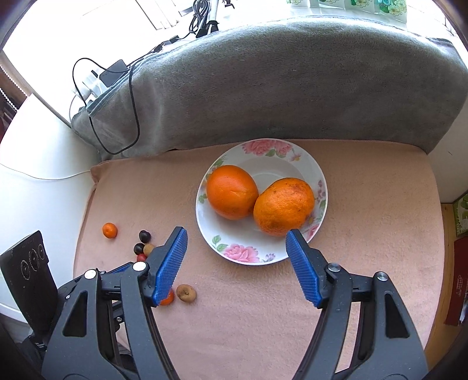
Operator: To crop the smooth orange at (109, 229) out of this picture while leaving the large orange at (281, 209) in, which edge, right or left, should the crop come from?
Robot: left
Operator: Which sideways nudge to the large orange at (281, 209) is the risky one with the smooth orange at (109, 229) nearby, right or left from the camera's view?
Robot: left
